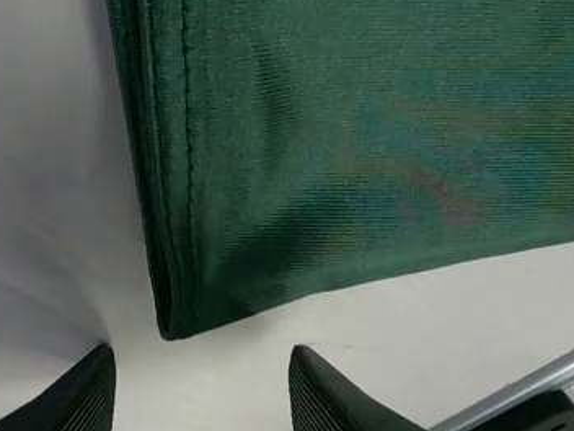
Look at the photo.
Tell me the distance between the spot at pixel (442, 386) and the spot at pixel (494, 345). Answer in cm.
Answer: 2.3 cm
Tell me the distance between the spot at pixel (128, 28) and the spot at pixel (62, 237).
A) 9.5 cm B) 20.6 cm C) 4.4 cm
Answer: C)
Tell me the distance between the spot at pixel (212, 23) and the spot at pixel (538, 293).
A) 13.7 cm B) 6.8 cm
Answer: A)
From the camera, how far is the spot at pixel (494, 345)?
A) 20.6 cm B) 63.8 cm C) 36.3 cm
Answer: A)
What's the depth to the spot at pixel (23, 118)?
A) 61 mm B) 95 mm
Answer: B)
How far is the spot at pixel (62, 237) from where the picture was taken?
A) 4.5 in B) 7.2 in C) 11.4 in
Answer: A)
